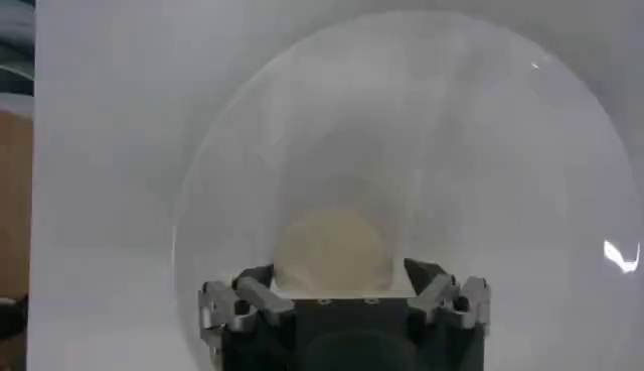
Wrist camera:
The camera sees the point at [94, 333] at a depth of two hundred twenty-three millimetres.
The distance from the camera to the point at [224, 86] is two hundred fifteen millimetres.
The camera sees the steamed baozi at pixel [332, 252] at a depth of two hundred eight millimetres.
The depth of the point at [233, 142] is two hundred one millimetres.
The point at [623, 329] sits two hundred thirty-seven millimetres from the camera.
